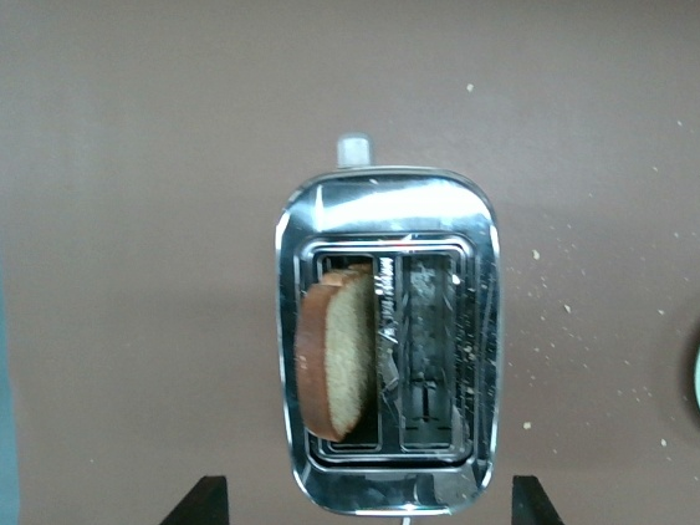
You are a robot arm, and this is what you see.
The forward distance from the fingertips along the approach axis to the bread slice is 13.8 centimeters.
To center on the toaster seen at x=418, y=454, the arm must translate right.
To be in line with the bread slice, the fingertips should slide 3.1 centimeters left.
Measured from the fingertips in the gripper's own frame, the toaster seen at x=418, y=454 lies 2.2 centimeters right, 6.0 centimeters down and 17.3 centimeters forward.
